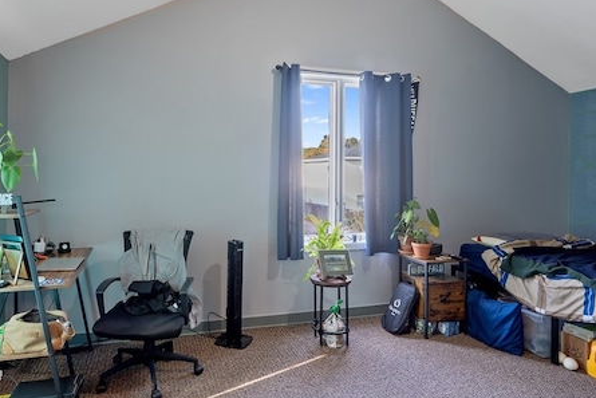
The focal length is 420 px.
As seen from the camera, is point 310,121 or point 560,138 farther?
point 560,138

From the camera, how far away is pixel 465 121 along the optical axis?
4.42 m

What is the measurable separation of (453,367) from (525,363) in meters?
0.57

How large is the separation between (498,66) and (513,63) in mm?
199

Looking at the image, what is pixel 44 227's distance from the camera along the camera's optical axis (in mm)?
3082

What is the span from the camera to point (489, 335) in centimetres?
360

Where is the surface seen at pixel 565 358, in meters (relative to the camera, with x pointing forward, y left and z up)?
(3.30, -1.89, -1.13)

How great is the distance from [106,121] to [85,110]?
177 mm

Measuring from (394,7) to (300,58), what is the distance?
112 centimetres

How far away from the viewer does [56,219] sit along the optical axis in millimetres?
3102

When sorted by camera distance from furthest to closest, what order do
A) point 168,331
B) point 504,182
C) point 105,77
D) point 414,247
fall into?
point 504,182
point 414,247
point 105,77
point 168,331

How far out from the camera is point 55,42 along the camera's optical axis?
9.77 ft

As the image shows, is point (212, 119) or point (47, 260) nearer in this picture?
point (47, 260)

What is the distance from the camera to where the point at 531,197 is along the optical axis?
480cm

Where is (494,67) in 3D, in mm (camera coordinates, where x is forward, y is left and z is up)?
(4542, -2026, 1375)

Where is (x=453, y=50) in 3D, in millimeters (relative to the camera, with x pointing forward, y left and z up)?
(4341, -1545, 1503)

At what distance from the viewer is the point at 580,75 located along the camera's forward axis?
4.61m

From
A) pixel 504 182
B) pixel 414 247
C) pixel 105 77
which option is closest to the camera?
pixel 105 77

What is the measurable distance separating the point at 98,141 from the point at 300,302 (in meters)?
2.22

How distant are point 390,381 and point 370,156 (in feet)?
6.20

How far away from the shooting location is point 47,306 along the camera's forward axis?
3127mm

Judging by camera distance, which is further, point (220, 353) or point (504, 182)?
point (504, 182)

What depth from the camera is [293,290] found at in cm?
385
